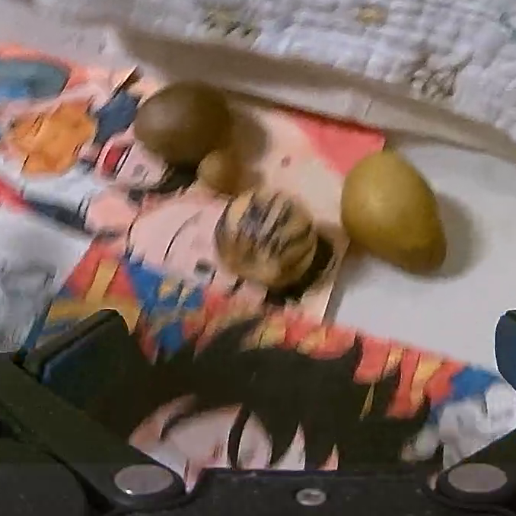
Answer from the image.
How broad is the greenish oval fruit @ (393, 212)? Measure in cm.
7.4 centimeters.

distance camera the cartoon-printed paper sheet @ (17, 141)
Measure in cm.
38.1 centimeters.

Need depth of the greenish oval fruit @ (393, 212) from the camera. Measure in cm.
30.3 centimeters.

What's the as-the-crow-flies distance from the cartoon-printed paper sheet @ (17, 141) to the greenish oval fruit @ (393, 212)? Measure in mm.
276 millimeters.

